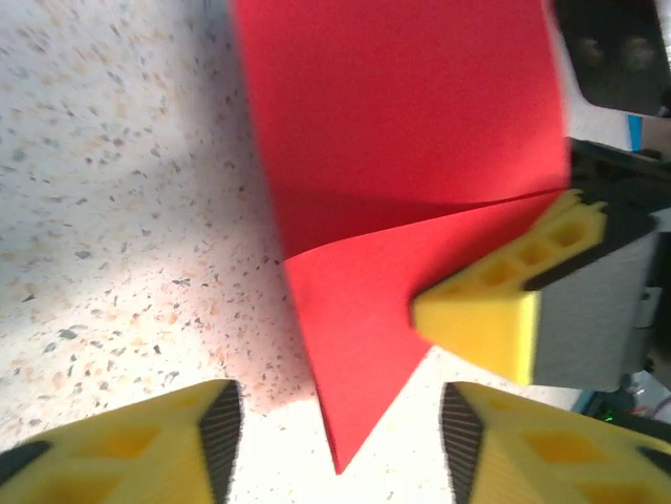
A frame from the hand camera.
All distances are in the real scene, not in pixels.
The straight-line distance between pixel (358, 319) and pixel (316, 76) is 0.075 m.
The depth at pixel (358, 319) is 0.132 m.
From the look of it, pixel (345, 170) is 0.124 m from the camera.
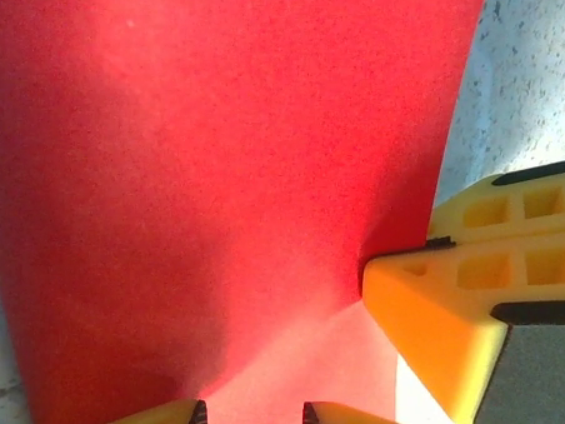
The straight-line distance between pixel (343, 119) and pixel (443, 384) is 0.061 m.
The depth at pixel (360, 380) is 0.135 m.
From the look of it, pixel (343, 119) is 0.102 m from the camera.
